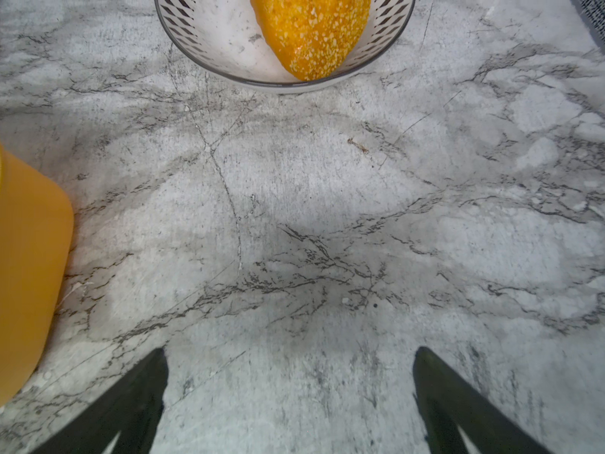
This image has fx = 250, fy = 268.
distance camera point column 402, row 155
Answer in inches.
Its depth is about 8.0 in.
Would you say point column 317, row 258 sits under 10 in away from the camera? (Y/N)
Y.
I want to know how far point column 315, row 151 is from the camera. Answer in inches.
Around 8.0 in.
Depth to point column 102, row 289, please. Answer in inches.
About 6.6 in from the camera.
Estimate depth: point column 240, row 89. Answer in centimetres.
It's about 21.8 cm away.
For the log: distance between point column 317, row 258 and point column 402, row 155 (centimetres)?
Roughly 10.4 cm in a straight line.
